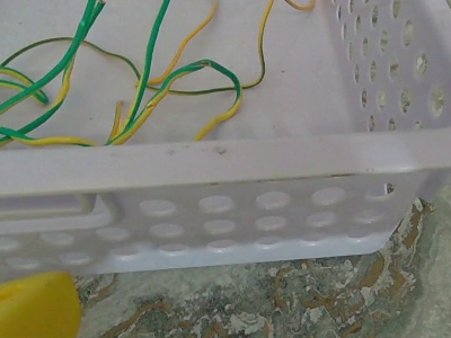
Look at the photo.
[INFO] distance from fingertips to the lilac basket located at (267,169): 3 cm.
